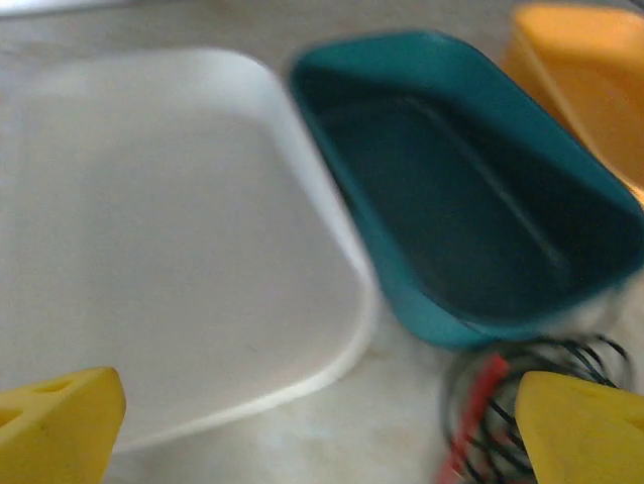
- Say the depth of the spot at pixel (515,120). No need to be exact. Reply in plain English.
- Approximately 30 cm.
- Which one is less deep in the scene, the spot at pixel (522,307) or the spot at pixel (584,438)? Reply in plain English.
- The spot at pixel (584,438) is closest.
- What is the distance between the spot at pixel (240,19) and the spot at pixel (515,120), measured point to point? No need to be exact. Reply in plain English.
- approx 30 cm
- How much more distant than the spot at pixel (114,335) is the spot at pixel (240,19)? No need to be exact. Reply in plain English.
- 20 cm.
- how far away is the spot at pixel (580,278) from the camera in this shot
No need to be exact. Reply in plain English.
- It's roughly 26 cm from the lens.
